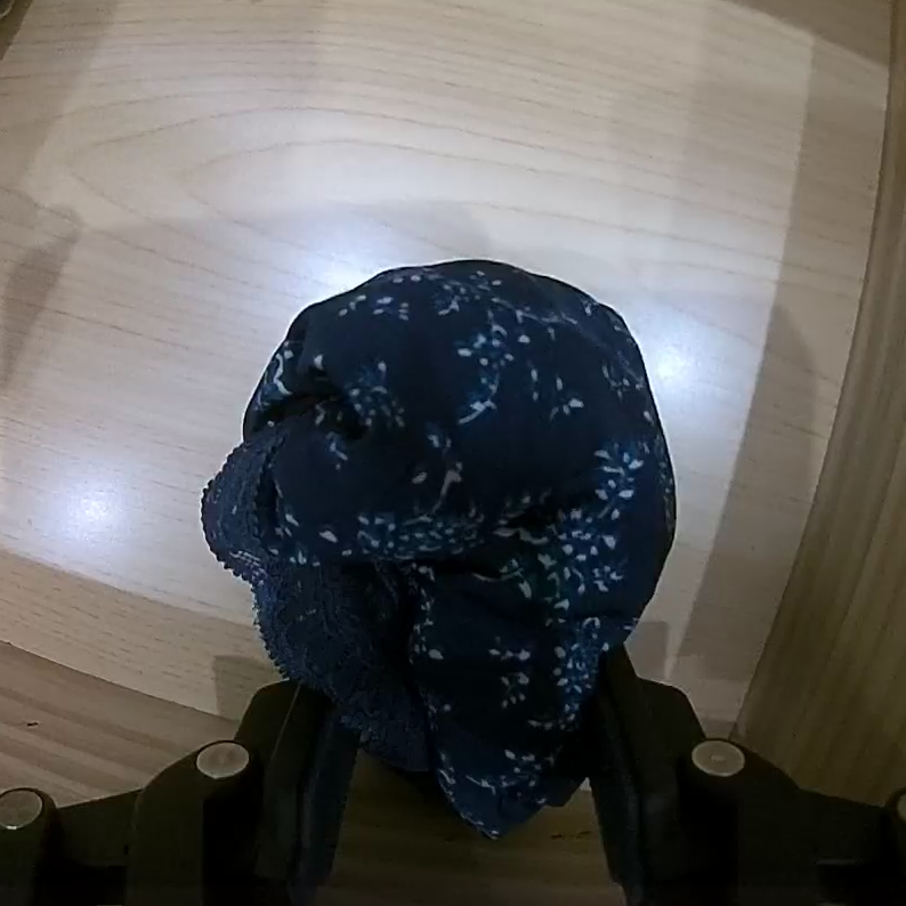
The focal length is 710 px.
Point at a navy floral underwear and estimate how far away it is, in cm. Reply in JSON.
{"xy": [472, 472], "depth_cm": 7.2}
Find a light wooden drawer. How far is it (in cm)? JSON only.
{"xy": [358, 107], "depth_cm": 10.8}
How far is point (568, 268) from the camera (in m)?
0.11
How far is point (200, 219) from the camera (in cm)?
11.0
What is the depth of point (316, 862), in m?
0.06
